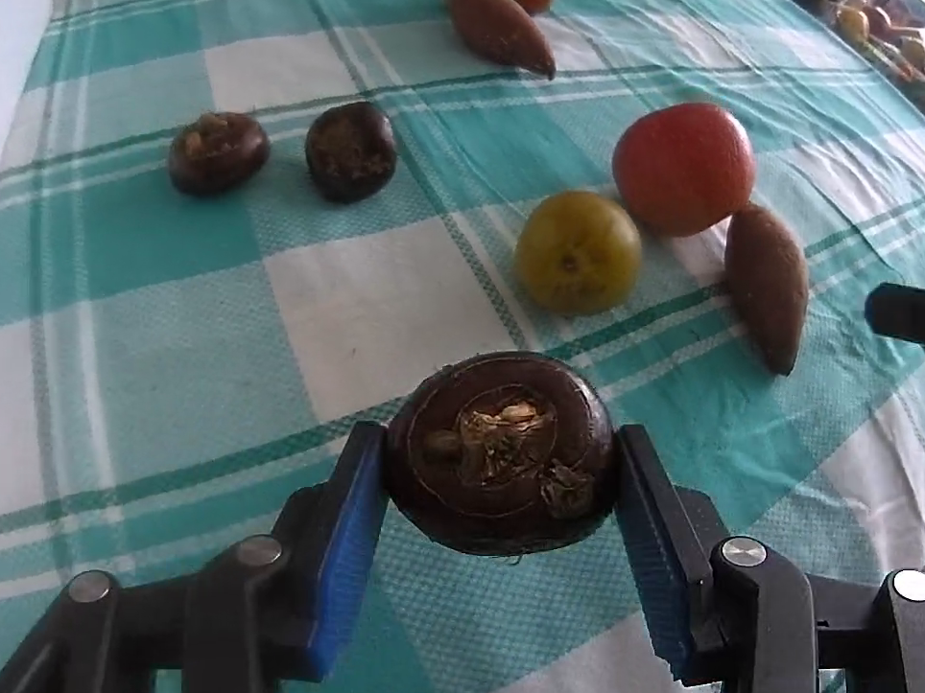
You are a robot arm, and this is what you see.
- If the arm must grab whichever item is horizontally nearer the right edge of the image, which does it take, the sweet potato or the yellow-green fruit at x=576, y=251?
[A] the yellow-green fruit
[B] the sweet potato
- B
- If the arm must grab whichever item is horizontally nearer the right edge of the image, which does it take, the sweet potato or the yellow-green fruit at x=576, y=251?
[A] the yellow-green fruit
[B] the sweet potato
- B
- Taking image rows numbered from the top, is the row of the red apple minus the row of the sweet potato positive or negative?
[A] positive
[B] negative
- B
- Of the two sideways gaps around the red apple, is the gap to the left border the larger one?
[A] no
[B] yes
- B
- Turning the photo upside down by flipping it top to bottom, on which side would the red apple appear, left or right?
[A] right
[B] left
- A
